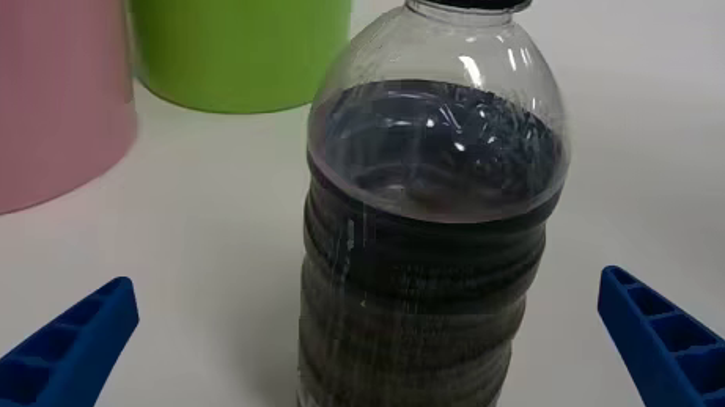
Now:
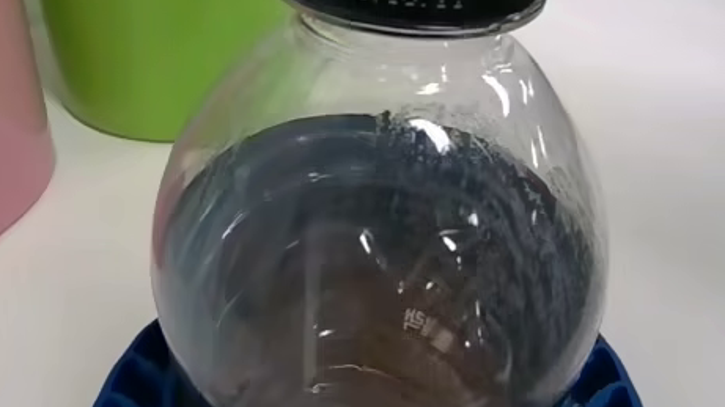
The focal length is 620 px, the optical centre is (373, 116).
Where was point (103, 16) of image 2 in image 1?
[182, 9]
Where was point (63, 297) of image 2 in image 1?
[150, 224]
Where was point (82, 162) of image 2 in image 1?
[158, 128]
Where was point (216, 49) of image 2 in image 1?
[271, 39]
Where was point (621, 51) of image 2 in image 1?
[622, 57]
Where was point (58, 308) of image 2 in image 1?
[147, 232]
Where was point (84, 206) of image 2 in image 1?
[162, 160]
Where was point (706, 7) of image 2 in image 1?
[708, 21]
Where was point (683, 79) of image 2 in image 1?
[674, 83]
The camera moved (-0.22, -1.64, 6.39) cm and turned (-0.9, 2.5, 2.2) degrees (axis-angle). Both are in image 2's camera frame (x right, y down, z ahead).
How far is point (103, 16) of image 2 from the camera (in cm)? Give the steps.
Match in image 1: (182, 9)
Lens distortion: small
With the camera's turn undone = (182, 9) rotated by (0.9, -2.5, -2.2) degrees = (147, 5)
Shift in x = 147 - 103 = 44 px
Pixels from centre = 147 - 373 = -226 px
Depth = (focal length × move right - pixels from centre × move ahead) / shift = (620 × (-0.22) - (-226) × 6.39) / 44 = (-136.4 - (-1444.14)) / 44 = 1307.74 / 44 = 29.7 cm
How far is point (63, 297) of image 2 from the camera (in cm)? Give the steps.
Match in image 1: (150, 224)
Lens distortion: small
With the camera's turn undone = (150, 224) rotated by (0.9, -2.5, -2.2) degrees = (124, 225)
Shift in y = 225 - 297 = -72 px
Pixels from centre = 225 - 116 = 109 px
Depth = (focal length × move down - pixels from centre × move ahead) / shift = (620 × (-1.64) - 109 × 6.39) / (-72) = (-1016.8 - 696.51) / (-72) = -1713.31 / (-72) = 23.8 cm
